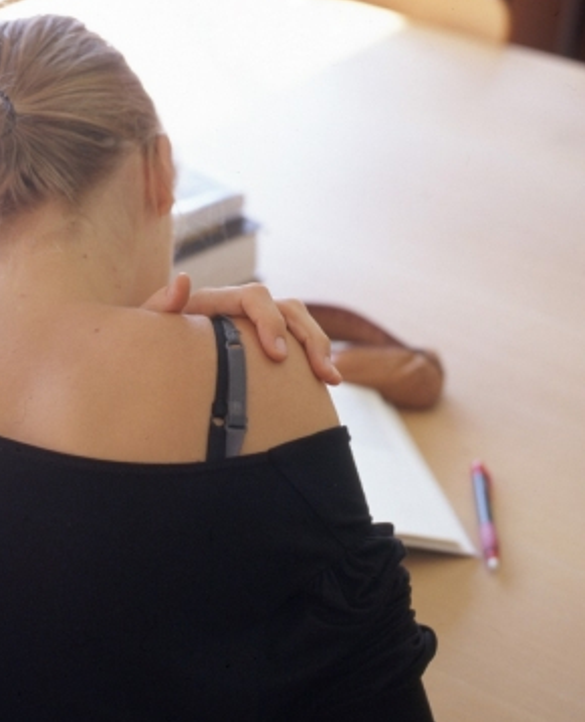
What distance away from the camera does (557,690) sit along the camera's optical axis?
1023 mm

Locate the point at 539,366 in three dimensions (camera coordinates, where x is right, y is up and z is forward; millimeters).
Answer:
(258, -5, 1371)

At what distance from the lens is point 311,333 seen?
0.91 metres

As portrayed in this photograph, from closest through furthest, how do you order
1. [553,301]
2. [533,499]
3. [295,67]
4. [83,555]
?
[83,555] < [533,499] < [553,301] < [295,67]

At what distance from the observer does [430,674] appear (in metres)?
1.03

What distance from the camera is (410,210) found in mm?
1634

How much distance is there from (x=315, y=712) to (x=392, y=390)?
50 cm

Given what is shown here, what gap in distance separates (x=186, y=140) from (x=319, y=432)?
939 millimetres

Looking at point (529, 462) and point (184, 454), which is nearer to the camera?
point (184, 454)

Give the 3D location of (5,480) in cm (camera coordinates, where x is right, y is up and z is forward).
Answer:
(-17, -7, 76)

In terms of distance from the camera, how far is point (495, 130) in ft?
5.96

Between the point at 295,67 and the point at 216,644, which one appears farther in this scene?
the point at 295,67

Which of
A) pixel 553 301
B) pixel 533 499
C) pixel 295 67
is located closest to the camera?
pixel 533 499

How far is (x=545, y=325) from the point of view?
143 centimetres

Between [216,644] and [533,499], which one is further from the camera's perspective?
[533,499]

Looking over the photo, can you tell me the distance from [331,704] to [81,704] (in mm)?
161

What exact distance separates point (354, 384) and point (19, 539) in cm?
59

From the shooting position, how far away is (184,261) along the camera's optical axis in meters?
1.35

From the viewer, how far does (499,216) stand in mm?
1621

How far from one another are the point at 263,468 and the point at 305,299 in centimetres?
63

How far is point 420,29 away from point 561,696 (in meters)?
1.33

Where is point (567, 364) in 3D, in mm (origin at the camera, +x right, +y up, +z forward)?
(288, -3, 1373)

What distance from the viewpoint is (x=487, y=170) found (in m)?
1.72
